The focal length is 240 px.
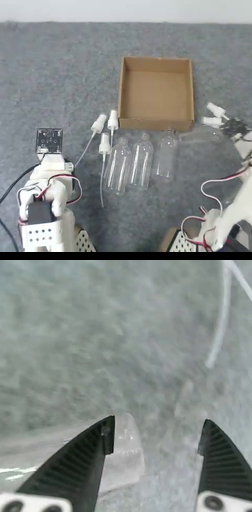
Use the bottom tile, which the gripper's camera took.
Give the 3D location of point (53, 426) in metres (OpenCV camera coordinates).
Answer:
(-0.045, 0.025, 0.150)

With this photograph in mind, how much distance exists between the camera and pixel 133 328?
14.2 cm

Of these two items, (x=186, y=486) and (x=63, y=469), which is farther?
(x=186, y=486)

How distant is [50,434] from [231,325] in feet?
0.451

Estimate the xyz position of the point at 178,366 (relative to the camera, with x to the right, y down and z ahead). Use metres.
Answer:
(0.035, -0.013, 0.157)

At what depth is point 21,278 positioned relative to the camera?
0.121 m

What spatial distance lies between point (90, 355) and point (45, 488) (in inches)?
3.12

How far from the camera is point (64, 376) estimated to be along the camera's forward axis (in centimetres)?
14.2

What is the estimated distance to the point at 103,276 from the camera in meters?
0.129

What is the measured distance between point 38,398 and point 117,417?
50 millimetres

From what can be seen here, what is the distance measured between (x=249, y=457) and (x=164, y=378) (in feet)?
0.375

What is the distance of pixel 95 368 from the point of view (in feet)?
0.473

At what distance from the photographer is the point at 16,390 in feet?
0.452

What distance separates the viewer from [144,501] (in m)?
0.188

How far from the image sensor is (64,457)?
3.94 inches

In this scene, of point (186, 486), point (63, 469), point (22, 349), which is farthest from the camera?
point (186, 486)

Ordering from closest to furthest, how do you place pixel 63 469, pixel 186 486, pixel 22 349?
pixel 63 469 → pixel 22 349 → pixel 186 486

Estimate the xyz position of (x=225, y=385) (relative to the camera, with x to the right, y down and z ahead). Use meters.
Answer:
(0.073, -0.001, 0.170)

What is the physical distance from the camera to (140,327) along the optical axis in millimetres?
142

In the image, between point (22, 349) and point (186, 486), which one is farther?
point (186, 486)

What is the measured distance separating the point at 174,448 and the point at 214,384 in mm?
57

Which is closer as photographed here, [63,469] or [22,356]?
[63,469]

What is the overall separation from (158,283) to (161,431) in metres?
0.099
